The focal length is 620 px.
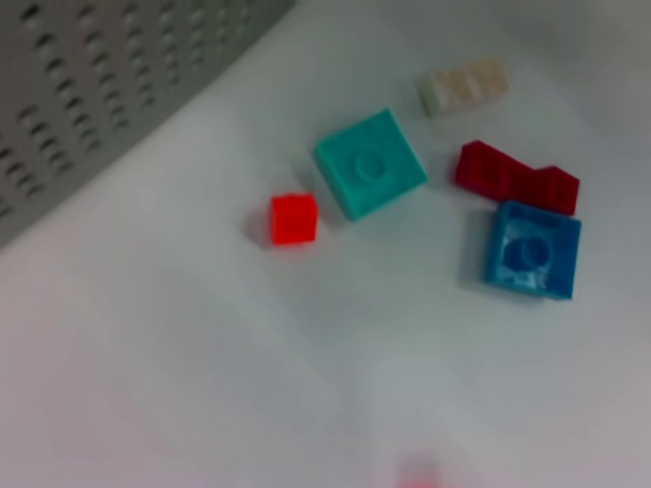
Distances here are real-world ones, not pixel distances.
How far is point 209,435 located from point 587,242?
166mm

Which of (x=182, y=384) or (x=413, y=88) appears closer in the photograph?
(x=182, y=384)

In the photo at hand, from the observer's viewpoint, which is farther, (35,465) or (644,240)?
(644,240)

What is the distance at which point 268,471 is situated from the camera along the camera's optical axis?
0.704 feet

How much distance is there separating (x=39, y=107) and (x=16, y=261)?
3.39 inches

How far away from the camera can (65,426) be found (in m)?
0.204

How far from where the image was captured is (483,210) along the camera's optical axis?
24.7 centimetres

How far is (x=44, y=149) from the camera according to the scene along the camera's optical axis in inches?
6.30

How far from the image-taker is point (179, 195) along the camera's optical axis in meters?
0.224

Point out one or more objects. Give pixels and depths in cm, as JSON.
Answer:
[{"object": "teal block", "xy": [367, 163], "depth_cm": 23.0}, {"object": "small red cube", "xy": [292, 218], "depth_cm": 21.7}]

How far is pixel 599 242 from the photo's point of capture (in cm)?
25.5

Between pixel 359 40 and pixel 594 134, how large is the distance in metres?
0.107

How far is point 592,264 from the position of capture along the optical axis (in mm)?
253

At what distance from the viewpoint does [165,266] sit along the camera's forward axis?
219 mm

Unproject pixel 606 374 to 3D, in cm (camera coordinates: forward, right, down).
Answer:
(24.7, 11.3, 5.0)

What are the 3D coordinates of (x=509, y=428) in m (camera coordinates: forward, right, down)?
(0.235, 0.071, 0.068)

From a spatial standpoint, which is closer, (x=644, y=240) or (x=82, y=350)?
(x=82, y=350)

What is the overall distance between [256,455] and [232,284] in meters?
0.060
